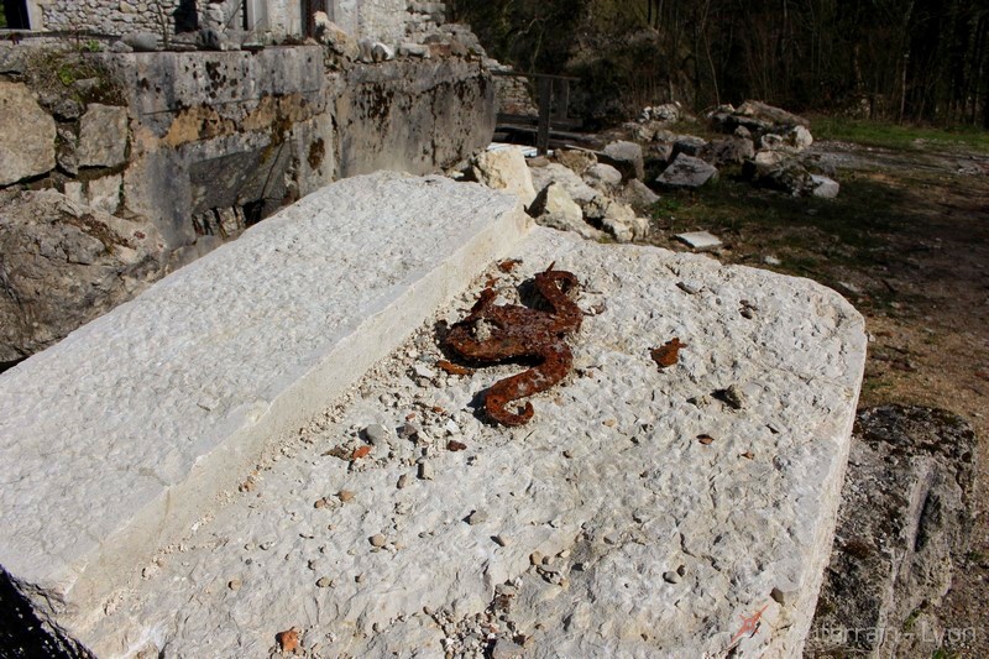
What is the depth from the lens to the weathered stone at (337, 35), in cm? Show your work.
Edges: (312, 16), (358, 57)
Physical size across the view ~ 35.1 cm
Size in pixels = sqrt((358 - 312)**2 + (57 - 16)**2) = 62 px
Focal length ~ 840 px
Depth = focal length * physical size / size in pixels = 840 * 35.1 / 62 = 475.5 cm
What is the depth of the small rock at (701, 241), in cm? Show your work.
Edges: (674, 235), (722, 246)
Physical size across the view ~ 38.0 cm
Size in pixels = sqrt((722 - 674)**2 + (246 - 235)**2) = 49 px
Depth = focal length * physical size / size in pixels = 840 * 38.0 / 49 = 651.4 cm
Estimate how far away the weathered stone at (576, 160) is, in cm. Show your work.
Edges: (556, 159), (597, 161)
Physical size across the view ~ 37.4 cm
Size in pixels = sqrt((597 - 556)**2 + (161 - 159)**2) = 41 px
Depth = focal length * physical size / size in pixels = 840 * 37.4 / 41 = 766.2 cm
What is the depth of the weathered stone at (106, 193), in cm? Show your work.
Edges: (110, 175), (110, 214)
Physical size across the view ~ 14.3 cm
Size in pixels = 214 - 175 = 39 px
Depth = focal length * physical size / size in pixels = 840 * 14.3 / 39 = 308.0 cm
